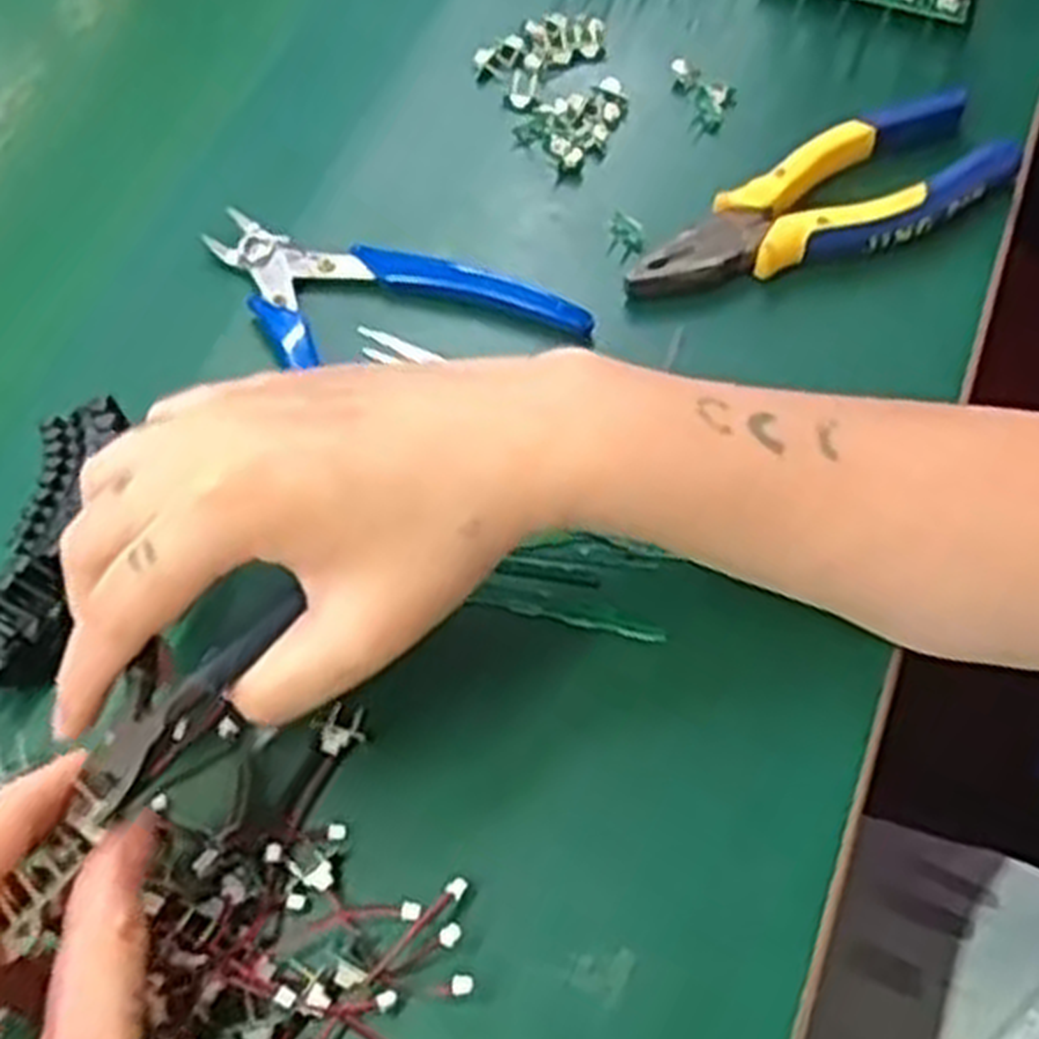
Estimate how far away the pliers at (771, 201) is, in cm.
47.3
